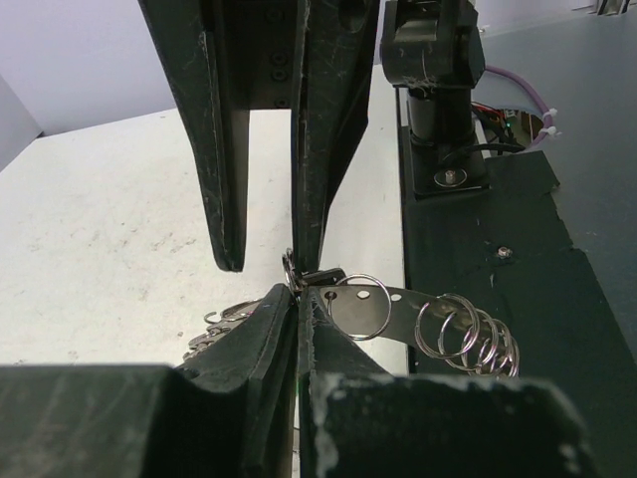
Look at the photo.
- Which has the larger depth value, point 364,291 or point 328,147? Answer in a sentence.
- Point 364,291 is farther.
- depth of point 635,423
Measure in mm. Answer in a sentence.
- Its depth is about 239 mm.
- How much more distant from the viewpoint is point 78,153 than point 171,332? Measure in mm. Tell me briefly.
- Approximately 348 mm.
